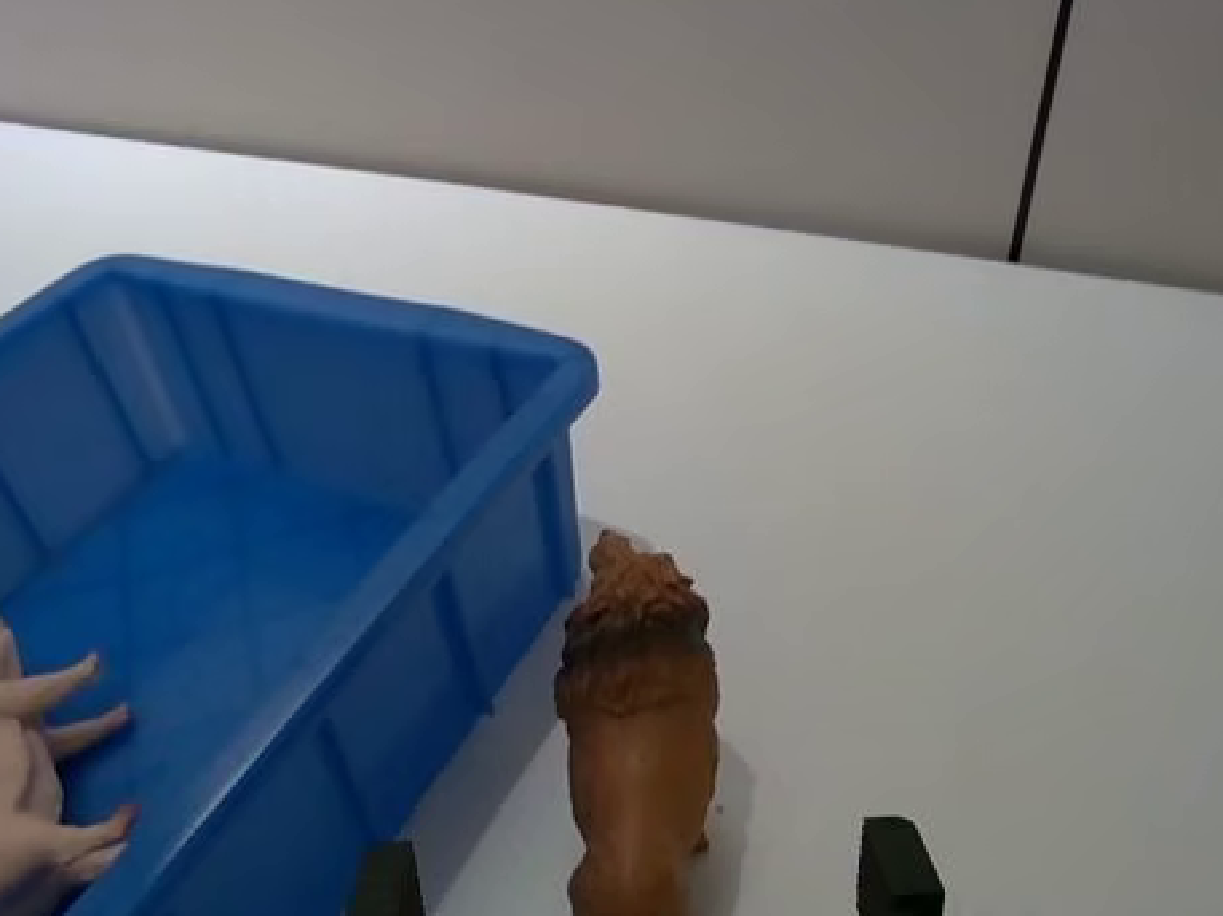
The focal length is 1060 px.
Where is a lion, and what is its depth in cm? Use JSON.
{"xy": [640, 681], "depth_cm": 21.1}
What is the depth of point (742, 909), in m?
0.240
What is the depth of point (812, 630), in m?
0.299
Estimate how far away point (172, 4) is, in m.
0.518
